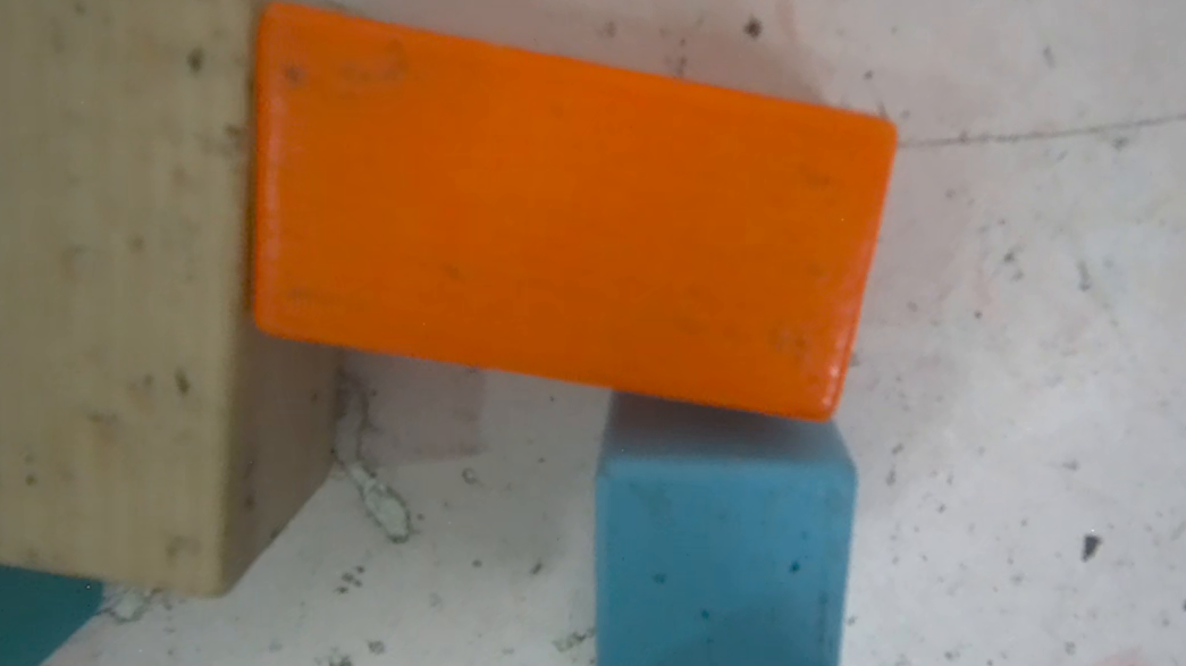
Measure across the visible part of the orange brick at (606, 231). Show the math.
Actual size ≈ 5.8 cm
Edge pixels: (257, 164), (864, 282)
Apparent size = √((864 - 257)² + (282 - 164)²) = 618 px
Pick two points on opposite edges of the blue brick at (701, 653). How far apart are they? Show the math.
Actual size ≈ 2.7 cm
Edge pixels: (599, 644), (836, 665)
Apparent size = √((836 - 599)² + (665 - 644)²) = 238 px
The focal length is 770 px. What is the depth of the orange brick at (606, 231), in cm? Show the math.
Distance = focal length × actual size / apparent size = 770 × 5.8 / 618 = 7.2 cm
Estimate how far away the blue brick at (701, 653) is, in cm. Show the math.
Distance = focal length × actual size / apparent size = 770 × 2.7 / 238 = 8.7 cm
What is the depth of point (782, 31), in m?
0.098
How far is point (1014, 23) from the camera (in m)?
0.099
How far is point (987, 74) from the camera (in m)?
0.100
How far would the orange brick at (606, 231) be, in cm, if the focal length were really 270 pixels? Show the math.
Distance = focal length × actual size / apparent size = 270 × 5.8 / 618 = 2.5 cm
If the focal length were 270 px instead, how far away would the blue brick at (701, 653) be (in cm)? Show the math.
Distance = focal length × actual size / apparent size = 270 × 2.7 / 238 = 3.1 cm
